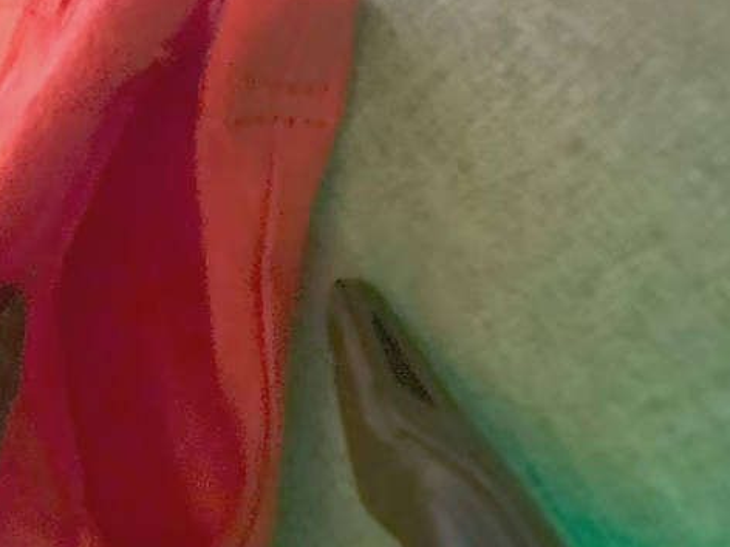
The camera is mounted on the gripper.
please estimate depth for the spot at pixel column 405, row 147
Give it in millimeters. 96 millimeters
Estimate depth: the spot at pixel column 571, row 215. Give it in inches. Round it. 3 inches
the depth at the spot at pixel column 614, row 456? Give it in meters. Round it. 0.08 meters
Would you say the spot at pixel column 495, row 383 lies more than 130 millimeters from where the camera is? no
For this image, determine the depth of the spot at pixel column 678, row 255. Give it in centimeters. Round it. 8 centimeters
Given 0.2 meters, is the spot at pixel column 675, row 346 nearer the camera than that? yes
